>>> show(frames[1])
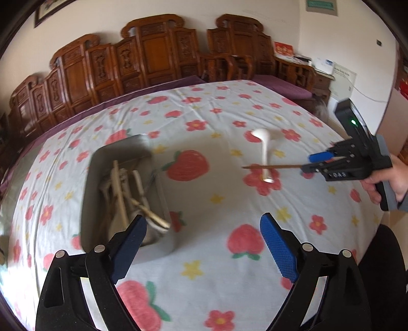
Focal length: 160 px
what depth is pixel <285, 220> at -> Maybe 201 millimeters.
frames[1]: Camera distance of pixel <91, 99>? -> Its depth is about 925 millimeters.
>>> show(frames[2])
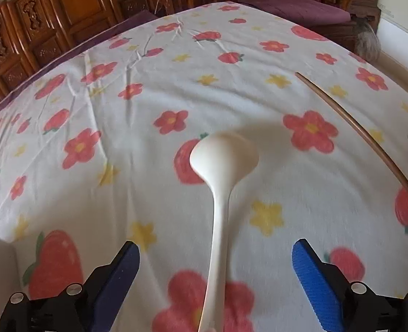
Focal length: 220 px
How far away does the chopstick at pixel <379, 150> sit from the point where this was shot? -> Around 168 millimeters.
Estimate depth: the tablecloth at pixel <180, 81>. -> I'd estimate 265 millimeters.
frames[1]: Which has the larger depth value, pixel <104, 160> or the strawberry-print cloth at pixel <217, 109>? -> The more distant is the strawberry-print cloth at pixel <217, 109>.
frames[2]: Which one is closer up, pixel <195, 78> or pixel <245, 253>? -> Looks like pixel <245, 253>.
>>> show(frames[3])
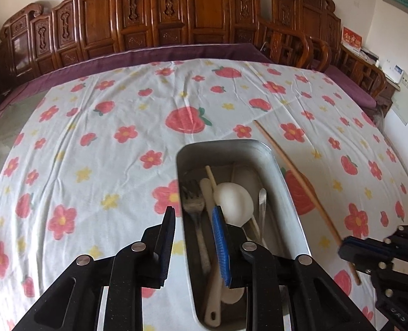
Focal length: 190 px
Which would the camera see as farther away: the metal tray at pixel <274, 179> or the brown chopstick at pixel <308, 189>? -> Probably the brown chopstick.
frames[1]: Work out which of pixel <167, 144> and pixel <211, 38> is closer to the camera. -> Pixel <167, 144> is nearer the lens.
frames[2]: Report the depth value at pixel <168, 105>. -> 239 millimeters or so.
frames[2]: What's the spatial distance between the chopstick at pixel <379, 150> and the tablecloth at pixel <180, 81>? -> Close to 237 millimeters.
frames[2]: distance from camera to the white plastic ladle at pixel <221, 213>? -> 152 millimeters, roughly.
